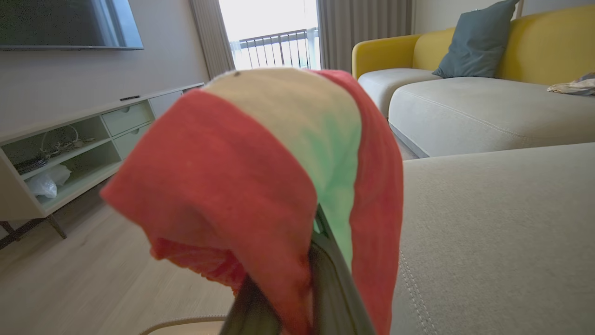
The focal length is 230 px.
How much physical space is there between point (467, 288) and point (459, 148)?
2.387 ft

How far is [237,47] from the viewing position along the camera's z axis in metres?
3.256

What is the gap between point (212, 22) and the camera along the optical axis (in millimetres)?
3020

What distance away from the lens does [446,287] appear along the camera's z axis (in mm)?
244

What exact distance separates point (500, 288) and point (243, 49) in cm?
372.0

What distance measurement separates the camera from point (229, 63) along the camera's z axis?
3.223 metres

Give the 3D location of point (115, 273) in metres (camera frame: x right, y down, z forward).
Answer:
(-0.658, 0.383, 0.820)

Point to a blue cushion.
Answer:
[479,42]

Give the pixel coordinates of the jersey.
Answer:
(261, 186)

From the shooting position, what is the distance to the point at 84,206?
1.316m

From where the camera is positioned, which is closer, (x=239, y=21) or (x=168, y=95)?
(x=168, y=95)

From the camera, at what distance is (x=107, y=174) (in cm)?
125.7

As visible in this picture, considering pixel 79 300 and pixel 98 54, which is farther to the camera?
pixel 98 54

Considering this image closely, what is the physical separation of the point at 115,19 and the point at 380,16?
293.7cm

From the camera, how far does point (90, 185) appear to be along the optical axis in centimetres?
117.8

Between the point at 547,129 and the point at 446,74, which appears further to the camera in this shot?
the point at 446,74

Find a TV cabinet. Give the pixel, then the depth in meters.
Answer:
[69,149], 1.180 meters

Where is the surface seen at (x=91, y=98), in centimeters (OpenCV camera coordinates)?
(-142.1, -48.1, 156.1)

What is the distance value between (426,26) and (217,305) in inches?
129.90

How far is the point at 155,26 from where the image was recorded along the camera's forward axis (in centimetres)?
225.4
